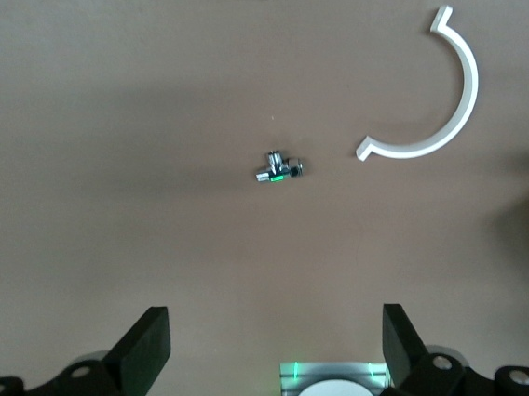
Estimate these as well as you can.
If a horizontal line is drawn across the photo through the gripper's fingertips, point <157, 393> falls below it.
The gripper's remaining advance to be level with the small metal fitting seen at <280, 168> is 30 cm.
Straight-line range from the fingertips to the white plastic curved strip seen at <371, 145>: 31 cm.
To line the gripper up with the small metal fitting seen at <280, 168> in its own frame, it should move 2 cm to the left and 5 cm up.
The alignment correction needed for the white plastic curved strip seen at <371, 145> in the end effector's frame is 10 cm to the right and 8 cm up.
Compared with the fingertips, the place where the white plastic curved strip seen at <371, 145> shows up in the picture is higher.
